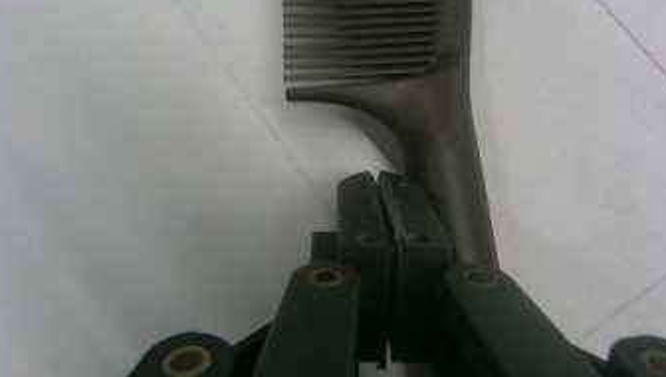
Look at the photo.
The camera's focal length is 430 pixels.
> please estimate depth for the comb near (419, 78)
The camera is 9.2 centimeters from the comb near (419, 78).
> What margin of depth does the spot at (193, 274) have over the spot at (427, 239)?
That's about 4.1 centimeters.
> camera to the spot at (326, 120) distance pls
Roughly 11.8 centimeters from the viewpoint.
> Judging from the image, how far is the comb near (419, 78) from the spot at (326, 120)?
The distance is about 3.4 centimeters.
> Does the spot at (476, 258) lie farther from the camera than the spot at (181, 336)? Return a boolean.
True
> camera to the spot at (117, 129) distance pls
Maybe 12.1 centimeters.
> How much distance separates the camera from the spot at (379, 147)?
That's 11.6 centimeters.
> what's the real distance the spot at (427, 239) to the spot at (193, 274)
Somewhere around 6.9 centimeters.
